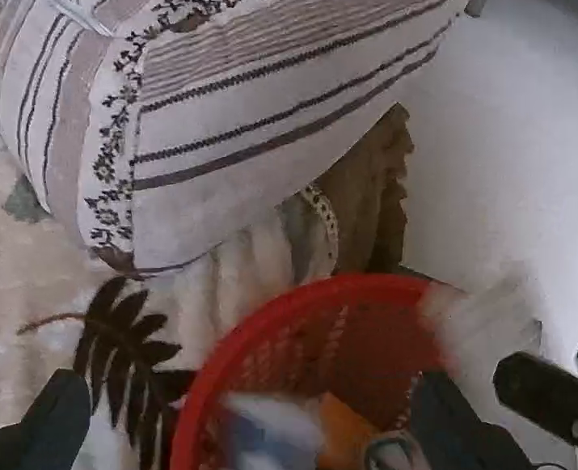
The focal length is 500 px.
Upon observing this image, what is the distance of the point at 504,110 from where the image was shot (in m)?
1.129

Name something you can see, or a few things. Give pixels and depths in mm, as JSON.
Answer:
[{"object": "striped cushion", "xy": [206, 28], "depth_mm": 197}]

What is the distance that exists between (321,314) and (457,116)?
3.110 feet

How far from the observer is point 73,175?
221 millimetres

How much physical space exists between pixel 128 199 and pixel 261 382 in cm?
13.1

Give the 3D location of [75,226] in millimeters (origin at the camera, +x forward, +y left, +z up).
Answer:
(237, 108, 4)

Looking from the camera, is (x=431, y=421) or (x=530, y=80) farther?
(x=530, y=80)

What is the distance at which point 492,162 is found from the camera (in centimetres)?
100.9

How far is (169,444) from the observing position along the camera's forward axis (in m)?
0.232

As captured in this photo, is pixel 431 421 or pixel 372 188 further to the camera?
pixel 372 188

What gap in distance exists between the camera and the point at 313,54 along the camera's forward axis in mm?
210

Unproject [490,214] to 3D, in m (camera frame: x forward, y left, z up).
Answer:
(0.915, -0.393, 0.040)

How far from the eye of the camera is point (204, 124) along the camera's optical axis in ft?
0.667

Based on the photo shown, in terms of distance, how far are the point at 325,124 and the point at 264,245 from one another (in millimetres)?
91

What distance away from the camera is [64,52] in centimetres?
21.8

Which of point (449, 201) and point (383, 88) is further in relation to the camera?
point (449, 201)

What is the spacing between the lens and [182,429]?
0.688 feet

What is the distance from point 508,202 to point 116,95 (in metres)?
0.906
